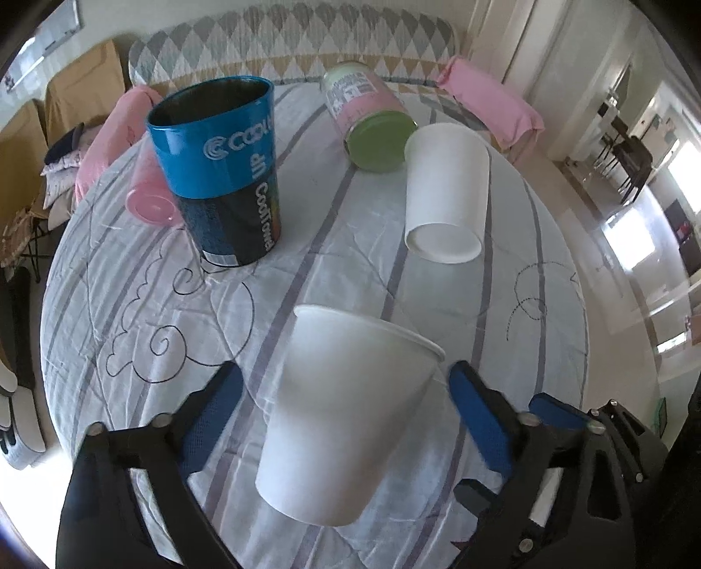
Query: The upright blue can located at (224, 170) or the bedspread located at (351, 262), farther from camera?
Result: bedspread
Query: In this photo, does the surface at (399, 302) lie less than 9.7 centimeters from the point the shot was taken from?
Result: No
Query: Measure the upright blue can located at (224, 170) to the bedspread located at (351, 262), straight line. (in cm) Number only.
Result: 10.1
